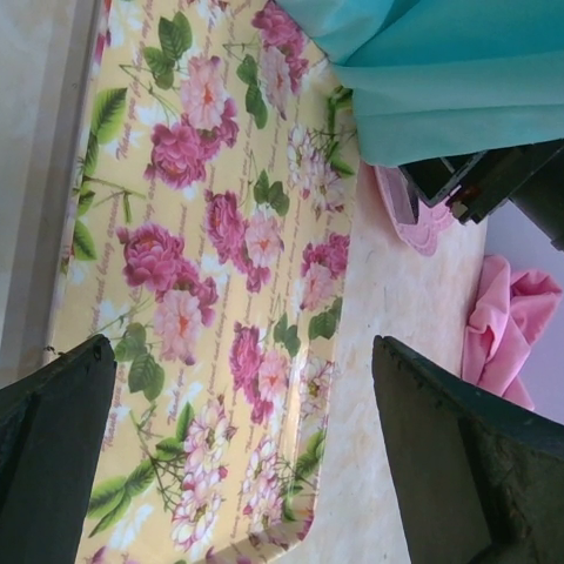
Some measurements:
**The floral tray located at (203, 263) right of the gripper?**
no

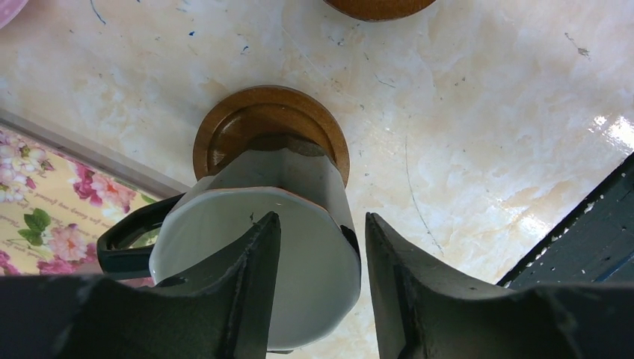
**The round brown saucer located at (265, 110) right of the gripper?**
no

